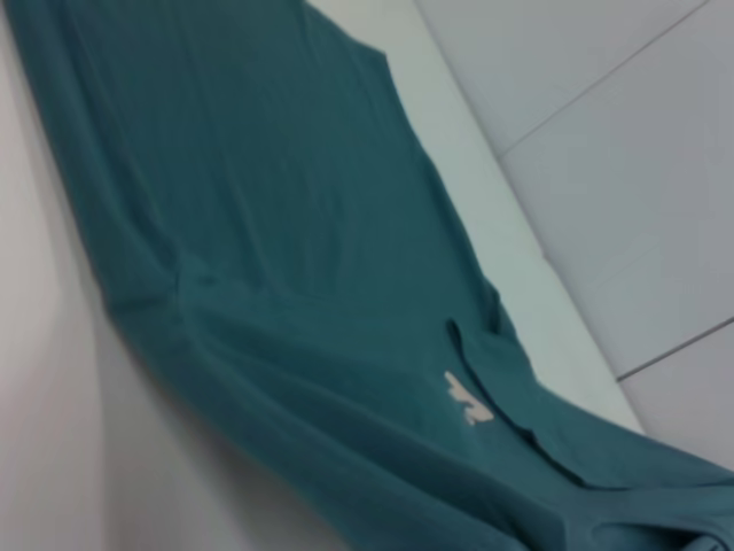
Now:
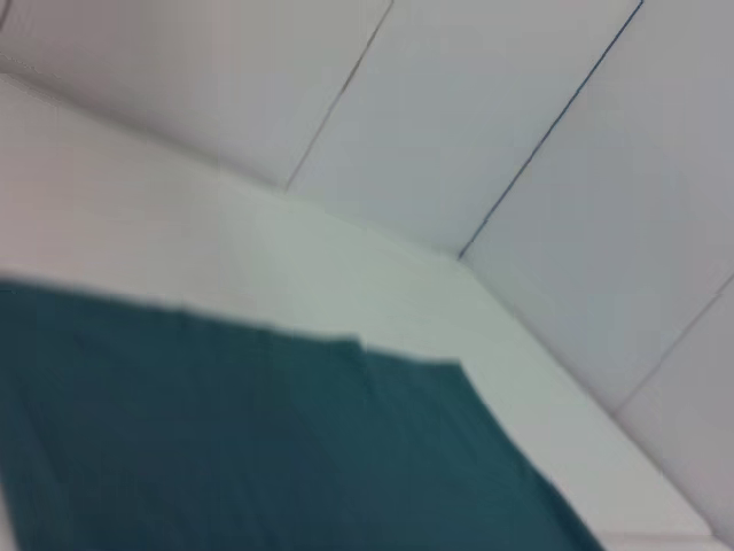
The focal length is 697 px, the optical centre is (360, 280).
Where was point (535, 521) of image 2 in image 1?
[411, 176]
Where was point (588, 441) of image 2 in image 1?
[473, 162]
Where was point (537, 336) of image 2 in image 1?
[459, 80]
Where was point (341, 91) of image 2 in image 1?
out of view
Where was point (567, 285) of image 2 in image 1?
[500, 37]
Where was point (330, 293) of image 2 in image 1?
out of view
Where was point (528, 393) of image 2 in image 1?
[436, 109]
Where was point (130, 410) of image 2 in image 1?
out of view
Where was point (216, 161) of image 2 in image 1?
out of view
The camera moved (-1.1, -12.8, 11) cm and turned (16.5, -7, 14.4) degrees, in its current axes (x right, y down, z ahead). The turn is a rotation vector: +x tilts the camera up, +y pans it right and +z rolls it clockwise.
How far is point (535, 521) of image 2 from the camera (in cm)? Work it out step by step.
In image 1: (411, 176)
Lens distortion: small
Corrected for the turn = (411, 176) rotated by (-16.5, 7, -14.4) degrees = (495, 356)
Parallax in y = 356 - 521 = -165 px
Pixels from centre = 356 - 280 = 76 px
Depth = (focal length · move down - pixels from centre · move ahead) / parallax = (697 · (-12.8) - 76 · 11) / (-165) = (-8921.6 - 836) / (-165) = -9757.6 / (-165) = 59.1 cm
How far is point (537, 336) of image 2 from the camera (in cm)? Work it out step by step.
In image 1: (459, 80)
Lens distortion: small
Corrected for the turn = (459, 80) rotated by (-16.5, 7, -14.4) degrees = (514, 254)
Parallax in y = 254 - 336 = -82 px
Pixels from centre = 254 - 280 = -26 px
Depth = (focal length · move down - pixels from centre · move ahead) / parallax = (697 · (-12.8) - (-26) · 11) / (-82) = (-8921.6 - (-286)) / (-82) = -8635.6 / (-82) = 105.3 cm
